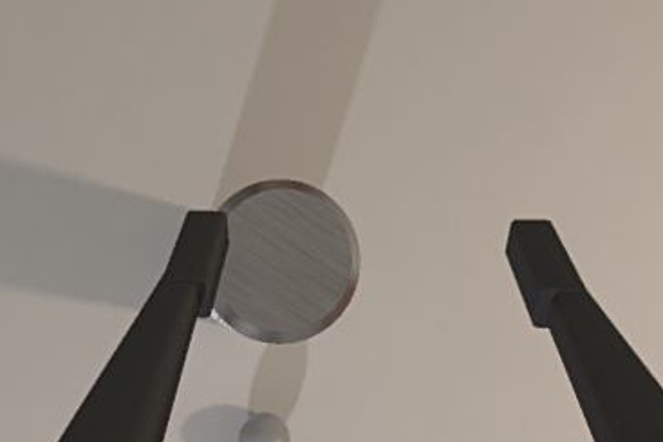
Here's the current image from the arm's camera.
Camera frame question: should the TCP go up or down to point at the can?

Needs to go down.

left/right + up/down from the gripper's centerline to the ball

It needs 3.9 centimetres to the left and 16.3 centimetres down.

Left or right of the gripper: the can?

Left, I think.

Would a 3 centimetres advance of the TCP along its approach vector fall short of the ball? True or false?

True

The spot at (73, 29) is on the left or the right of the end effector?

Looks like left.

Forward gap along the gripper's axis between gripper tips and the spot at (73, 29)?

Approximately 19.7 centimetres.

